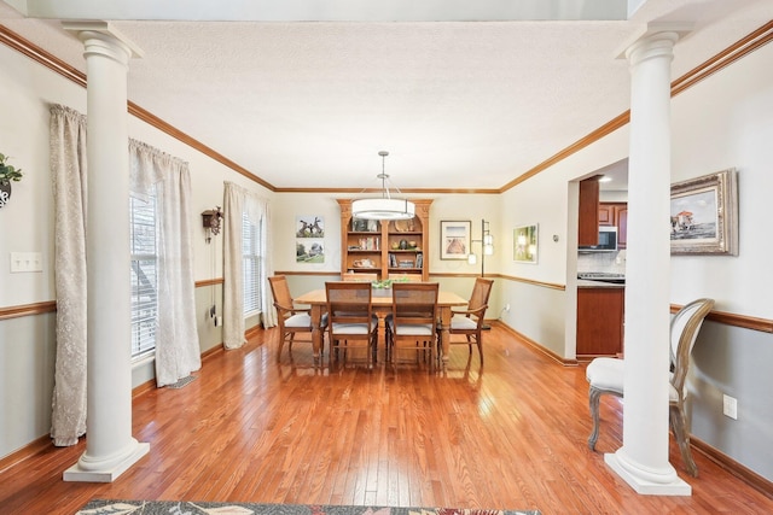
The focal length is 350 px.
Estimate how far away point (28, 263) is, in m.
2.047
